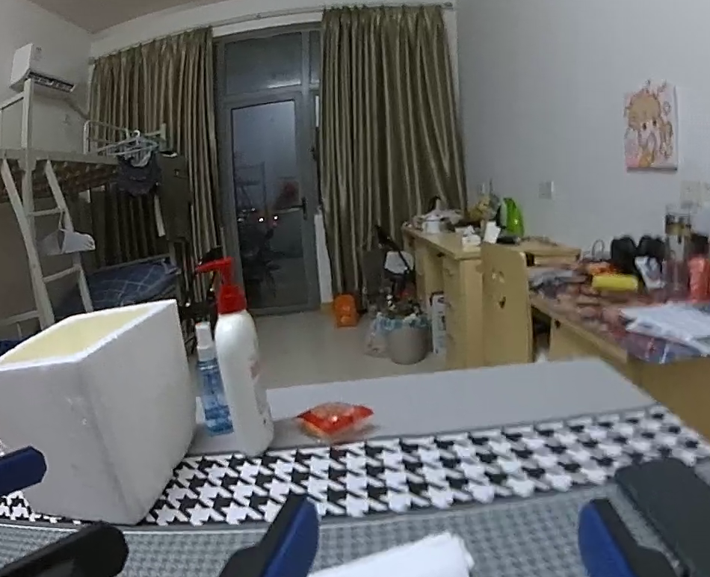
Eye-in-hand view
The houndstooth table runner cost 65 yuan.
Query: How far is it from the surface at (309,227) over to the surface at (394,182)?
Result: My estimate is 0.84 m.
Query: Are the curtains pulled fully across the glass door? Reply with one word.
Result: No
Query: Checking: how far is the surface at (637,108) from my camera right now?
Result: The camera is 1.31 m from the surface at (637,108).
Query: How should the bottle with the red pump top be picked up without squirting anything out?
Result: Grip its body, not the pump
Query: Need depth of the cluttered desk at (707,340) from the camera.
Result: The depth is 0.64 m.
Query: For the log: distance between the surface at (457,449) and the cluttered desk at (707,340)?
Result: ~0.57 m
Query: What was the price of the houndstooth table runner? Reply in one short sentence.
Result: It cost 65 yuan.
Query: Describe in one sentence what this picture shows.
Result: A dorm-style room with a bunk bed, long curtains, a glass door and cluttered desks is seen across a table holding a white foam box, two bottles and a small red packet.
